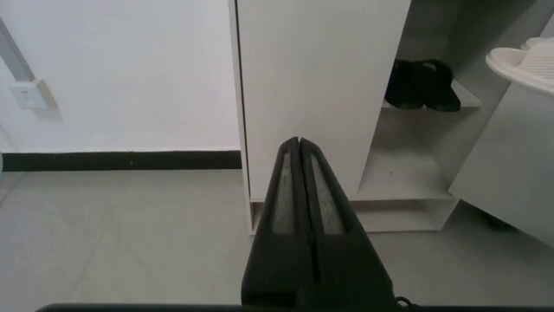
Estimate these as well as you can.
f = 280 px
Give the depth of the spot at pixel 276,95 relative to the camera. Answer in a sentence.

The spot at pixel 276,95 appears at a camera distance of 43.4 centimeters.

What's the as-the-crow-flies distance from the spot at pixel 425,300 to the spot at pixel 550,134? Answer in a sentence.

From the spot at pixel 425,300 to the spot at pixel 550,134 it is 37.7 centimeters.

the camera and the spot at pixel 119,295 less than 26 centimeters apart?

no

